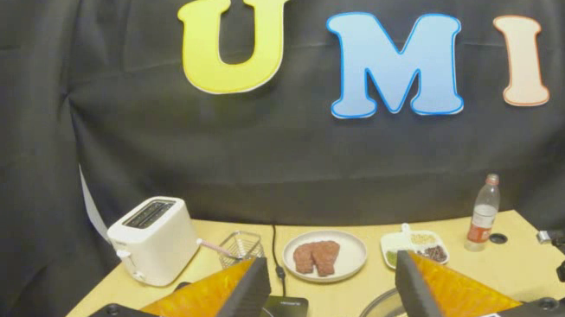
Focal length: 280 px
Kindly provide the distance between point (150,104) and point (451,220).
A: 59.2 centimetres
B: 104.5 centimetres
B

Say how far point (288,108) is from point (431,70).
A: 40.8 centimetres
B: 72.7 centimetres
A

Tell me the distance from the viewpoint to point (451,220).
A: 22.0 centimetres
B: 73.0 centimetres
C: 40.0 centimetres
D: 12.0 centimetres
B

